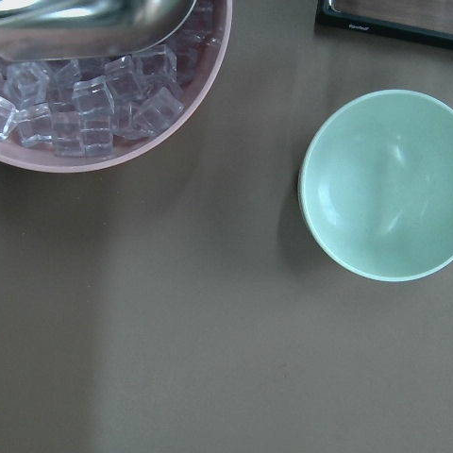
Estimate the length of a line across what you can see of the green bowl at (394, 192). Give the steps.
True span ~ 13.5 cm
Edge pixels: (393, 90), (393, 280)
Span in pixels = 280 - 90 = 190 px
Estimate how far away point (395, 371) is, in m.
0.370
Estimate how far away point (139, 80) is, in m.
0.289
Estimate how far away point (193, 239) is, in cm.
35.8
